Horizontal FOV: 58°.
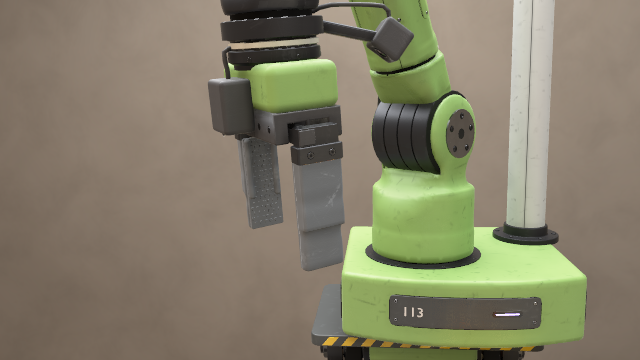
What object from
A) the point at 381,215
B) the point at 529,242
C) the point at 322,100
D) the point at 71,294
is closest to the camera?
the point at 322,100

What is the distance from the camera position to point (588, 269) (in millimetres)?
2007

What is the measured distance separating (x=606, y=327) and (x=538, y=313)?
1632 mm

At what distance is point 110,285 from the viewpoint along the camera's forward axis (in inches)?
86.66

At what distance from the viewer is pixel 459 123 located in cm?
68.9

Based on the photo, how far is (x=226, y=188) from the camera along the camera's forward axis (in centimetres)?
209.3

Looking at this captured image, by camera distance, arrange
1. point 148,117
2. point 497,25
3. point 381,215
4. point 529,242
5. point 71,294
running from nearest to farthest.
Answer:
point 381,215 < point 529,242 < point 497,25 < point 148,117 < point 71,294

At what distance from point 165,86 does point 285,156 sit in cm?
49.9

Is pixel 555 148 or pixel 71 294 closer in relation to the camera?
pixel 555 148

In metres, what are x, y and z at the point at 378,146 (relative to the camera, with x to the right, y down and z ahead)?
(0.074, -0.043, 0.728)

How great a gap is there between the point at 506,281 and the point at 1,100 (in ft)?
6.82

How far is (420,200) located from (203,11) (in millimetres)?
1543

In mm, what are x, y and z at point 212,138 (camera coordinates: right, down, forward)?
(-389, -150, 2069)

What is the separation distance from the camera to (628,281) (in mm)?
1999

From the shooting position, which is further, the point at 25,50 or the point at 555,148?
the point at 25,50

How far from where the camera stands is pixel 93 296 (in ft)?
7.27

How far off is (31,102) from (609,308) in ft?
7.28

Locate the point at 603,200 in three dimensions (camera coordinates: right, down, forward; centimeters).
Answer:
(97.3, 7.0, 196.4)

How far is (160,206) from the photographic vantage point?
2.13 meters

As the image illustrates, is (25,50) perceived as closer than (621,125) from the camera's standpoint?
No

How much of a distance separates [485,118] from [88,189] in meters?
1.47

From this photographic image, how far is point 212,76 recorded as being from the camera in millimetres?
2033

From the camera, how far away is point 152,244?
2157mm
